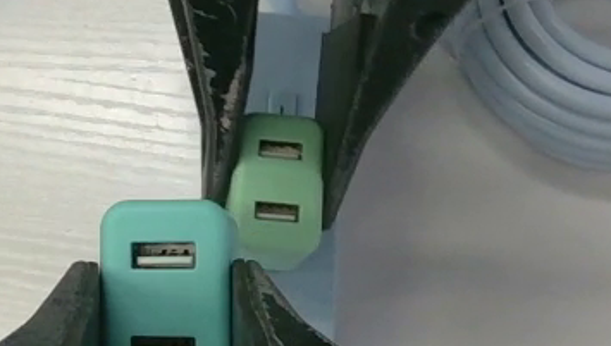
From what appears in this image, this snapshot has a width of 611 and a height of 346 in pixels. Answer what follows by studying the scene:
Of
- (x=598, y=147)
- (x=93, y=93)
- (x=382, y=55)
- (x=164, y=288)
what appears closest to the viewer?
(x=164, y=288)

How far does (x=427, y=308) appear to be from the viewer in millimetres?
279

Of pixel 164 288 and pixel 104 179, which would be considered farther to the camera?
pixel 104 179

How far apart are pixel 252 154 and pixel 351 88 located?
0.035m

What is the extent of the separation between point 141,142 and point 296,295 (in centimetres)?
8.9

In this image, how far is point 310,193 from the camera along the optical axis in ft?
0.689

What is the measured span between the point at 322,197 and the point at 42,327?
4.73 inches

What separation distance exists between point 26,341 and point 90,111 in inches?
8.04

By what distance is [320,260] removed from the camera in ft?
0.828

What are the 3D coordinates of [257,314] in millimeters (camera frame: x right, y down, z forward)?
(-8, 21, 111)

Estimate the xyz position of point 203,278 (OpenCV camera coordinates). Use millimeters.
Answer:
(-19, 20, 139)

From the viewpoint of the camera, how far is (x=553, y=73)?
261mm

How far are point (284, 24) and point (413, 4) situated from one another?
0.338 feet

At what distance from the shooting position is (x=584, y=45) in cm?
25.9

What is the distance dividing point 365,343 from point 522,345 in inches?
2.15

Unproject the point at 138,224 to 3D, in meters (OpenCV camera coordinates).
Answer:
(-0.032, 0.010, 0.139)

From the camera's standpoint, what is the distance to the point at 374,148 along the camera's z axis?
0.956 feet

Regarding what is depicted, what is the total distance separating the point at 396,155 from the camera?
29.2cm

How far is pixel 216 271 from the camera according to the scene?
0.140m

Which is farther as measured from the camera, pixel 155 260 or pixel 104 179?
pixel 104 179

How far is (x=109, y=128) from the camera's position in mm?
286

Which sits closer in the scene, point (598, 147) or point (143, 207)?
point (143, 207)

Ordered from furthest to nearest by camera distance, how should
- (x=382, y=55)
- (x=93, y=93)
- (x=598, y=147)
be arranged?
(x=93, y=93) > (x=598, y=147) > (x=382, y=55)
